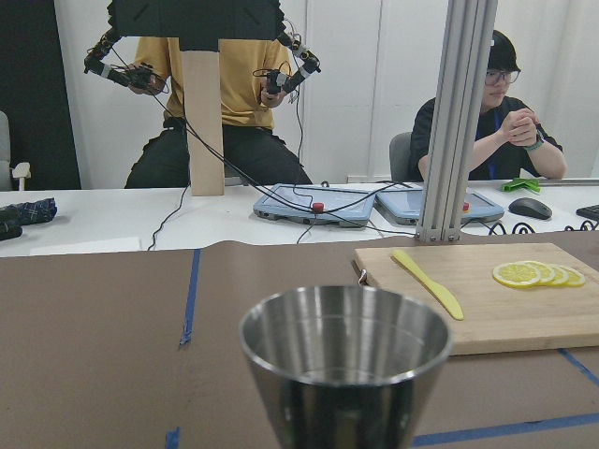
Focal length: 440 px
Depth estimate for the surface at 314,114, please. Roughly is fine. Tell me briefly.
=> Roughly 255 cm.
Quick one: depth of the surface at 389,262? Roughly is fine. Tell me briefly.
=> The surface at 389,262 sits about 62 cm away.
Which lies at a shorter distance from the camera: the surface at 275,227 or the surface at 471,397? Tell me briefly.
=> The closer one is the surface at 471,397.
